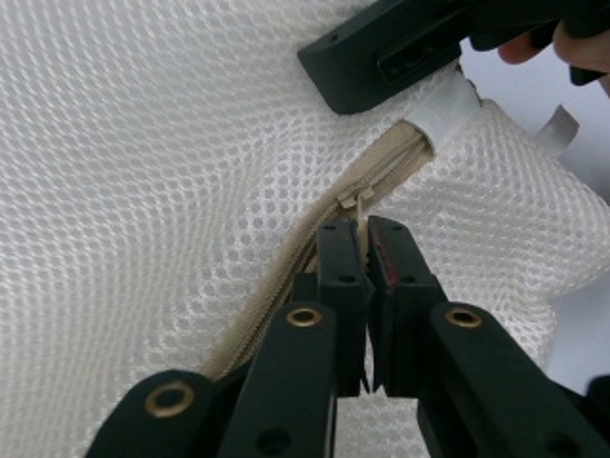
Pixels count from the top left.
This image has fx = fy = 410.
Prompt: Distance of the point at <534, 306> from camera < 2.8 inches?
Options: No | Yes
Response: No

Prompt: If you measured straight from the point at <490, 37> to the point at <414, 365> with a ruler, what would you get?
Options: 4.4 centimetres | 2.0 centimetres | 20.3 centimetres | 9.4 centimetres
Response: 9.4 centimetres

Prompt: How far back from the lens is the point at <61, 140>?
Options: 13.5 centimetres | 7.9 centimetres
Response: 13.5 centimetres

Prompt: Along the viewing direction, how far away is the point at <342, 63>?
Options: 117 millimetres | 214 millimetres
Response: 117 millimetres

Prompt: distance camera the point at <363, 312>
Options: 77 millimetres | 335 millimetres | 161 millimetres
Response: 77 millimetres

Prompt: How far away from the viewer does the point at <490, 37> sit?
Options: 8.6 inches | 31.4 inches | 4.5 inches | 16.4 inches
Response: 4.5 inches

